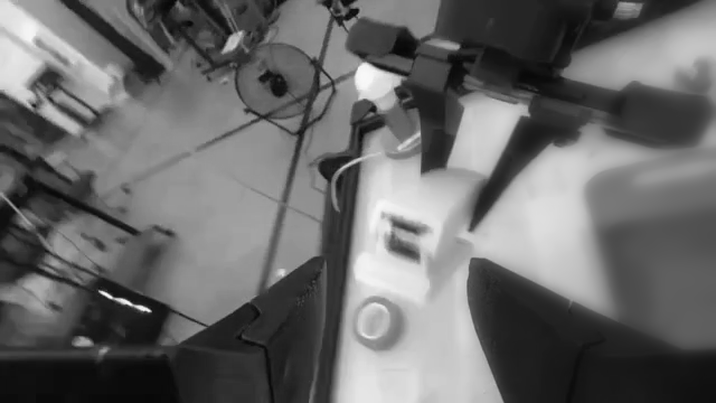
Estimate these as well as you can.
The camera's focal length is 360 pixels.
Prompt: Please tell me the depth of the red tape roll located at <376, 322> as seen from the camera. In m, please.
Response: 0.44

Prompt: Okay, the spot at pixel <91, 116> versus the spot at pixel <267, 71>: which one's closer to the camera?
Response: spot at pixel <267, 71>

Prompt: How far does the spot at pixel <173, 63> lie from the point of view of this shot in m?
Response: 5.42

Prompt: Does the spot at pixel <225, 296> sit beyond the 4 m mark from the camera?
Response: nope

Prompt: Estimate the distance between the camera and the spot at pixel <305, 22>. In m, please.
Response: 3.71

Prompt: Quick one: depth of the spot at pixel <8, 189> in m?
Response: 2.14

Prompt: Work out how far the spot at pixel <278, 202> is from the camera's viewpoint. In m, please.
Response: 2.22

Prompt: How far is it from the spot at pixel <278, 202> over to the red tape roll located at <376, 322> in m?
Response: 1.86

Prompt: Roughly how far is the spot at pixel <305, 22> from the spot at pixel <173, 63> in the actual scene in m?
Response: 2.83

